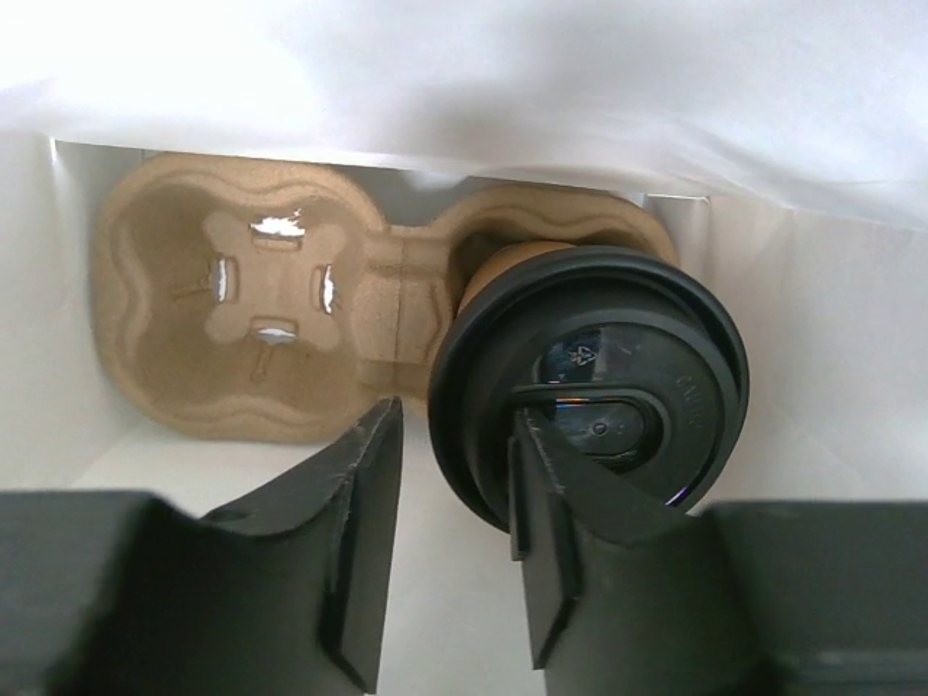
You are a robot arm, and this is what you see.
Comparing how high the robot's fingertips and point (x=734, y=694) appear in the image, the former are higher.
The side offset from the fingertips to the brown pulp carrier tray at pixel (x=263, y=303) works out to 86 millimetres to the left.
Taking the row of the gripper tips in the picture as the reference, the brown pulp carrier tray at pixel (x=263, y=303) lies above it.
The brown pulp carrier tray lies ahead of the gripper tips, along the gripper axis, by 89 millimetres.
